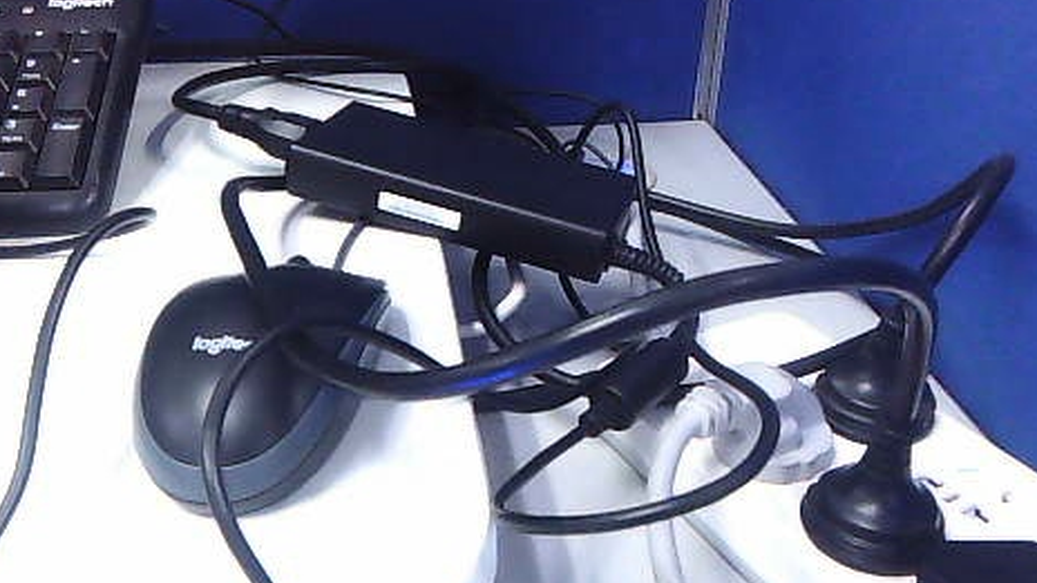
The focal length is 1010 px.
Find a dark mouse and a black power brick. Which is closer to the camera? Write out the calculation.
Dark mouse: pixel (287, 423), depth ≈ 25.1 cm
Black power brick: pixel (474, 188), depth ≈ 38.3 cm
Comparison: 25.1 < 38.3
Closer to the camera: dark mouse
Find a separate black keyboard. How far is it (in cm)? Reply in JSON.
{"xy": [18, 72], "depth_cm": 43.0}
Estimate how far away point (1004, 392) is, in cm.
35.8
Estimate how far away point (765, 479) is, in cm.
30.8
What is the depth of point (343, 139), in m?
0.401
